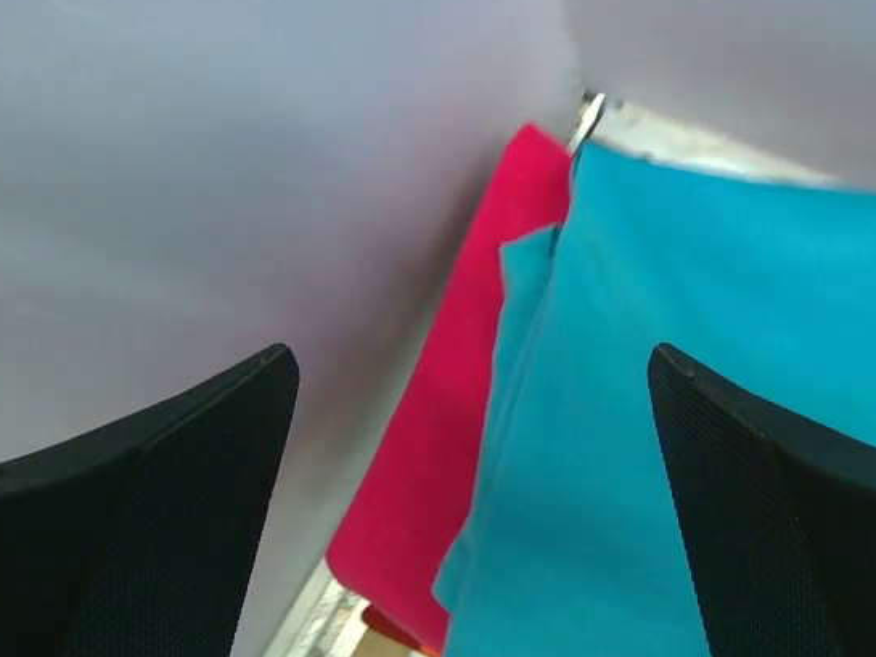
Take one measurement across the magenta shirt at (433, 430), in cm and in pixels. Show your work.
Actual size ≈ 18.5 cm
Edges: (382, 610), (519, 130)
Size in pixels = √((519 − 382)² + (610 − 130)²) = 499 px
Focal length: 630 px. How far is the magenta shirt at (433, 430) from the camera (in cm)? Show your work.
Distance from the camera = focal length × actual size / size in pixels = 630 × 18.5 / 499 = 23.4 cm
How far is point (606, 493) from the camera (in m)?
0.194
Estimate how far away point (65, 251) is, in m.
0.148
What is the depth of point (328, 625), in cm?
31.5
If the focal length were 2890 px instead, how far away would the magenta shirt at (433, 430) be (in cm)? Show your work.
Distance from the camera = focal length × actual size / size in pixels = 2890 × 18.5 / 499 = 107.1 cm
